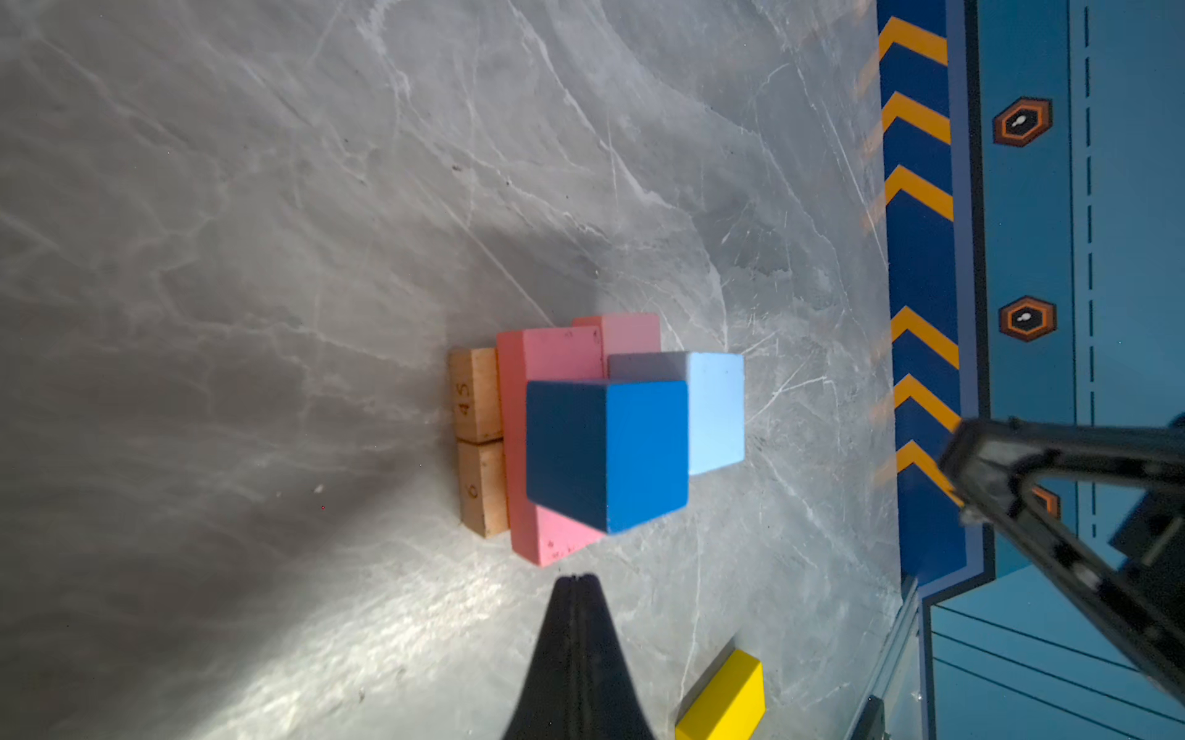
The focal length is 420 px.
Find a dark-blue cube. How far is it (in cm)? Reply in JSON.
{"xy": [607, 430], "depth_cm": 8.6}
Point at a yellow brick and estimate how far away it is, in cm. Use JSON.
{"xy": [726, 713], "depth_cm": 20.3}
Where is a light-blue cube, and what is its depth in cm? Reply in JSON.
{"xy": [710, 371], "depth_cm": 11.2}
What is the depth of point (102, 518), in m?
0.080
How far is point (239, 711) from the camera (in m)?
0.093
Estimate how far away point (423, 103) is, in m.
0.122
